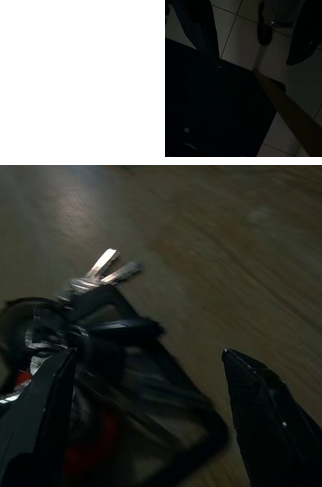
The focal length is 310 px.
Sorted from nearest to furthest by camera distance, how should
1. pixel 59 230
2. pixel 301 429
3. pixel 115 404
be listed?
pixel 301 429 < pixel 115 404 < pixel 59 230

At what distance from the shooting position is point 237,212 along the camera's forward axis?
0.24 metres

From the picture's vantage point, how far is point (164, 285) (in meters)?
0.20

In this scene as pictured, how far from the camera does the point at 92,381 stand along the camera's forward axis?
135 mm

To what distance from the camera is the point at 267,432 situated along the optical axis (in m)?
0.08

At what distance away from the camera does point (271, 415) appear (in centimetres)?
7.9

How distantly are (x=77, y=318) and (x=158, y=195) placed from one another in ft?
0.49

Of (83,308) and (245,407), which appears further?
(83,308)

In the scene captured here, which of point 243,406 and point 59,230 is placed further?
point 59,230

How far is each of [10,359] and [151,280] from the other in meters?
0.10

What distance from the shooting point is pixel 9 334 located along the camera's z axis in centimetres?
16.5

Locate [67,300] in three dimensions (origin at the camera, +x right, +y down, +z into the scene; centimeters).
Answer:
(-5.8, -1.5, 18.8)

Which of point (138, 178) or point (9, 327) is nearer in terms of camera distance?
point (9, 327)

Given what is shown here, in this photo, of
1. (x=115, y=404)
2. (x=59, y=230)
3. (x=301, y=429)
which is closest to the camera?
(x=301, y=429)

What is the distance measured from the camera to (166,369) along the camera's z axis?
0.526ft

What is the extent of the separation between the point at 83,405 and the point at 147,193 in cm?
19.8

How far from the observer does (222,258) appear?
21.0 centimetres

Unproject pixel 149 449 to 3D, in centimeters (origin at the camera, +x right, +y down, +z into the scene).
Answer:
(-0.5, 5.5, 14.0)

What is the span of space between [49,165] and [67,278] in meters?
0.17

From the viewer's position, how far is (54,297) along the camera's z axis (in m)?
0.20

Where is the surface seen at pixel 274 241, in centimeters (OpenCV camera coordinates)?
(7.6, -5.7, 21.7)

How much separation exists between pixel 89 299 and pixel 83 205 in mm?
125

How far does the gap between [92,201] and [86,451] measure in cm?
20.8
